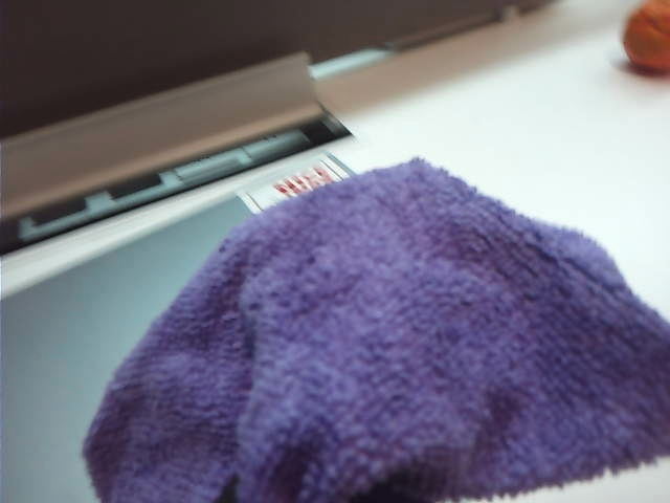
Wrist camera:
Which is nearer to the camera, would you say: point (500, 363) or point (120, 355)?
point (500, 363)

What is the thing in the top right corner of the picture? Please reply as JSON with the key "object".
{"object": "round orange object, partly cut off by the edge"}

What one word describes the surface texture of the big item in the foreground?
Fuzzy

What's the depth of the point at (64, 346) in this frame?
31.4 centimetres

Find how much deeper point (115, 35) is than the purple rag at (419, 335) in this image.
37.2 centimetres

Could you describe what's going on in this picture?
A purple cloth fills much of the foreground, partly covering a flat grey surface that has a small white label with red markings. Behind it are a dark panel and a brownish bar, and a round orange object sits on the white surface off to the right. The picture is tilted and rather blurry.

